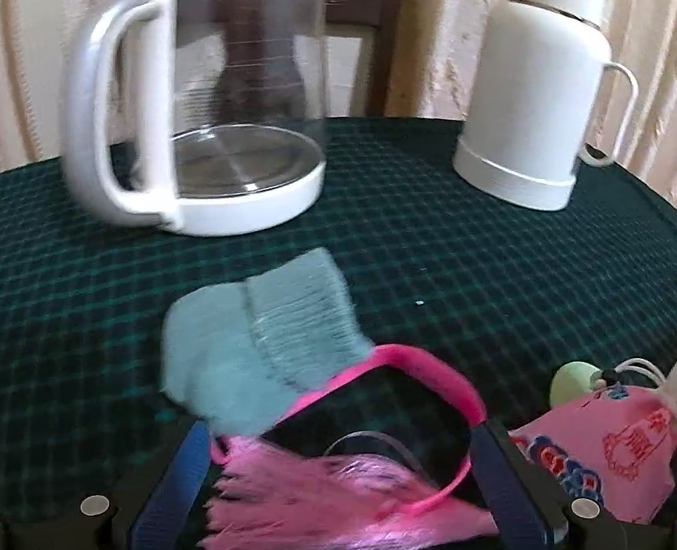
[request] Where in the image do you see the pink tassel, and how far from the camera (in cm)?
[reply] (324, 522), 13.1 cm
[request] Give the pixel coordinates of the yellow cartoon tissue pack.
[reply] I can't answer that: there isn't a yellow cartoon tissue pack in the photo.
